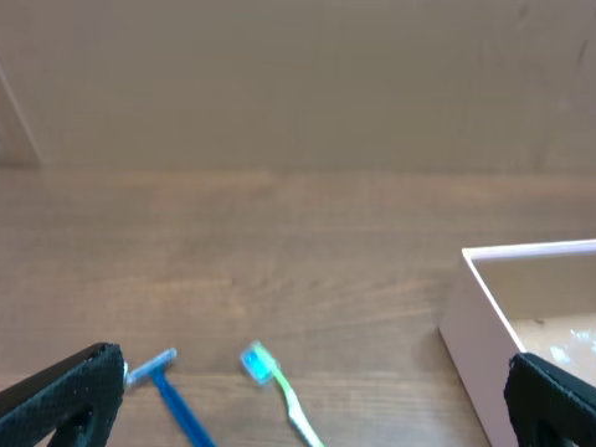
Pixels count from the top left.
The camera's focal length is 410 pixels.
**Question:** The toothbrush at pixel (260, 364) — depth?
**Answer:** About 35.7 centimeters from the camera.

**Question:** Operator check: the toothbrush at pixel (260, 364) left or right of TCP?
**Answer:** Left, that's it.

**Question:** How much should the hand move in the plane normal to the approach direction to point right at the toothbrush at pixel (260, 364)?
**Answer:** Shift 4.6 centimeters left and 19.6 centimeters down.

